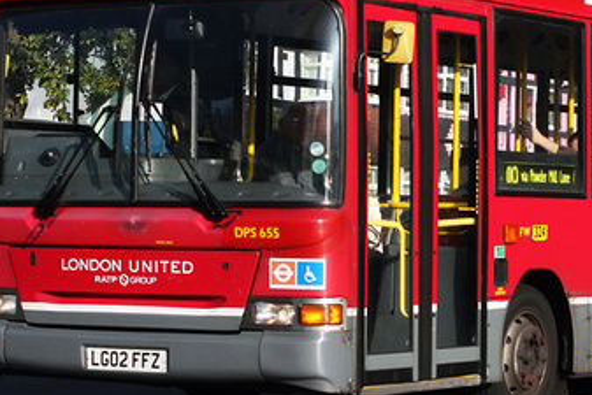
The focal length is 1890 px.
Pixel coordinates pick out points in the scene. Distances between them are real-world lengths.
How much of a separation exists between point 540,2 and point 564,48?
43 cm

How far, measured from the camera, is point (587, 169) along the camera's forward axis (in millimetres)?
13368

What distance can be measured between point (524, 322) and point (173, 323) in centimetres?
271

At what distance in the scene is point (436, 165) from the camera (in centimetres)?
1179

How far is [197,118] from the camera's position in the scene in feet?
36.5

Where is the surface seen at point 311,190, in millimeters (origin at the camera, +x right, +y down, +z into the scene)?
(91, -40, 10894)

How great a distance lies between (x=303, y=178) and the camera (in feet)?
35.8

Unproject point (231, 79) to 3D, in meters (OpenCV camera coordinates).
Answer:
(-0.38, -0.69, 11.05)

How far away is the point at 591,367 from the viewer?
522 inches

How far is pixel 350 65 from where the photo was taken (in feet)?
36.2

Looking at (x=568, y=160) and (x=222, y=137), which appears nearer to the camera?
(x=222, y=137)

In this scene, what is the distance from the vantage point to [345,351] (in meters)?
10.9

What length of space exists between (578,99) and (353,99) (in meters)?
2.72

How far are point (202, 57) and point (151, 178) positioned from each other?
779 mm

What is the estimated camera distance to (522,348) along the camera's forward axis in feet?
41.4

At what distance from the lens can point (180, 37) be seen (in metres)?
11.3

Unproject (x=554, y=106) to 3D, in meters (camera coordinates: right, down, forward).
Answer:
(1.78, -0.63, 12.94)

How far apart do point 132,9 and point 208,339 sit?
209cm

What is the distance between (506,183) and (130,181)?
260 cm

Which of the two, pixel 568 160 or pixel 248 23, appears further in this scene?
pixel 568 160
